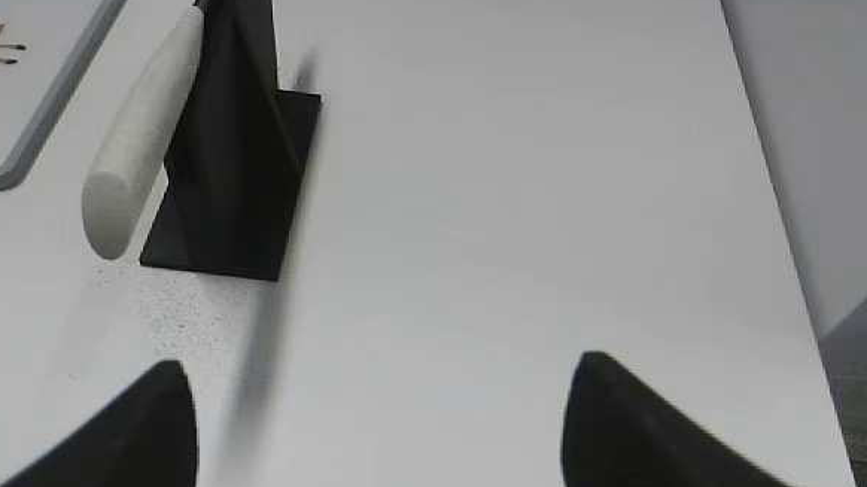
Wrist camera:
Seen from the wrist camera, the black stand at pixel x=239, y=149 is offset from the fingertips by 75 mm left.
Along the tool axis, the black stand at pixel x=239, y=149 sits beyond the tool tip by 294 mm.
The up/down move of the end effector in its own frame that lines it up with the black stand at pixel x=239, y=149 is 36 mm down.
